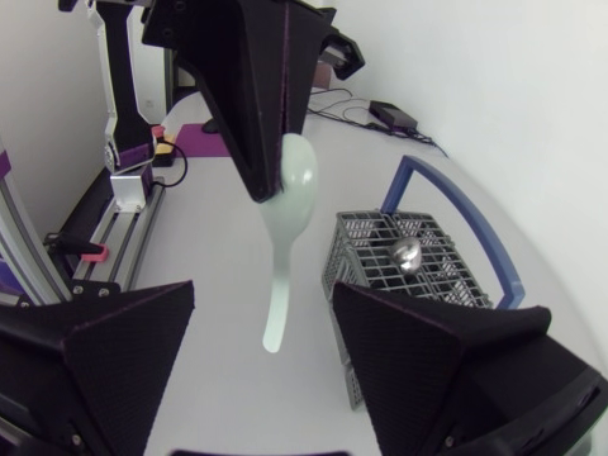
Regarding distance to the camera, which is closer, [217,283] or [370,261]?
[370,261]

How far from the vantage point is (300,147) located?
0.089 metres

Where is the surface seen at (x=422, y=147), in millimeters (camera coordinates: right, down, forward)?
(442, -287, 969)

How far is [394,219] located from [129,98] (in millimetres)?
411

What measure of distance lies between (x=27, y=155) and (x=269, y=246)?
4.999 ft

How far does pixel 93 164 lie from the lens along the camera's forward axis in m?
1.666

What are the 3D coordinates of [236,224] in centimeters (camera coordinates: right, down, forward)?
(-11.8, -0.5, 49.4)

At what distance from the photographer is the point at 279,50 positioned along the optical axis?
87mm

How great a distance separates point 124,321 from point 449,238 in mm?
372

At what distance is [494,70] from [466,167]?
0.347 meters

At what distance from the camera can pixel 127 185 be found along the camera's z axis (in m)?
0.403

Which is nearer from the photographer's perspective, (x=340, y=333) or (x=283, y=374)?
(x=283, y=374)

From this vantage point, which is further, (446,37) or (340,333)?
(446,37)

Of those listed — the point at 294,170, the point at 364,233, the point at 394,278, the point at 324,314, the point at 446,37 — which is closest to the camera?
the point at 294,170

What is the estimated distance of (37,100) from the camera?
933mm

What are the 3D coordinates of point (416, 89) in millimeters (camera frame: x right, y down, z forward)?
(503, -585, 1078)

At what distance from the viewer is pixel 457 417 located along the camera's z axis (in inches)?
1.60

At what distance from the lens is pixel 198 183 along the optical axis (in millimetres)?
580

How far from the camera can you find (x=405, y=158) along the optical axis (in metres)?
0.310

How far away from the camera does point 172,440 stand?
21.5 cm

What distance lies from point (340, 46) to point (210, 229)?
1.294 ft

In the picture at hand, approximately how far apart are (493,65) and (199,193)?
3.044 ft

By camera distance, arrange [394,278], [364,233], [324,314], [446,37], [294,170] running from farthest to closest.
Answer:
[446,37], [324,314], [364,233], [394,278], [294,170]
